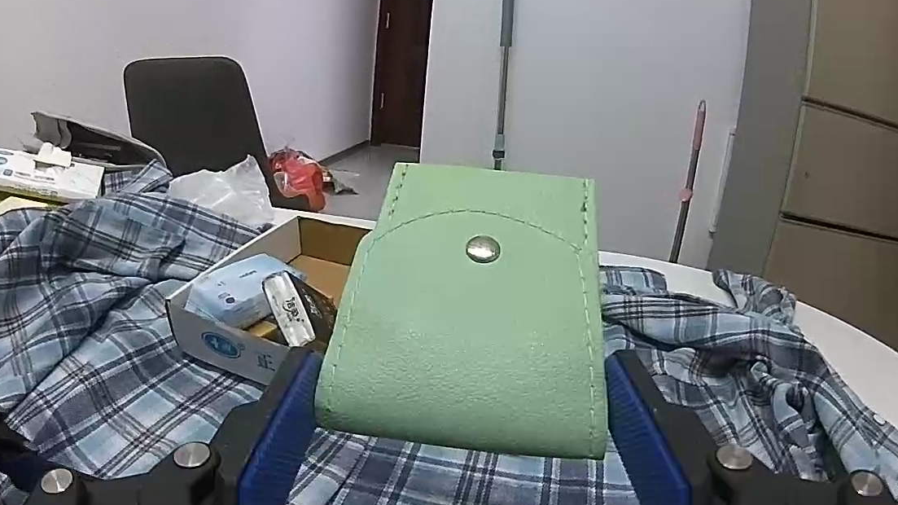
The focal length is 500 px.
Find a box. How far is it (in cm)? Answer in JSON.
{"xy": [317, 245], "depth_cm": 45.8}
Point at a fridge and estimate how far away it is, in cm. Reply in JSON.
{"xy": [846, 176], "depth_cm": 83.4}
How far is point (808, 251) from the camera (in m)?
0.907
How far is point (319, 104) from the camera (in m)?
3.436
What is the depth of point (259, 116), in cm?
274.2
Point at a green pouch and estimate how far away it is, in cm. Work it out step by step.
Position in the image: (457, 344)
Edge pixels: (343, 295), (600, 321)
Apparent span = √((600 - 343)² + (321 - 295)²) = 258 px
True span ≈ 6.9 cm
Distance = focal length · true span / apparent span = 500 · 6.9 / 258 = 13.4 cm
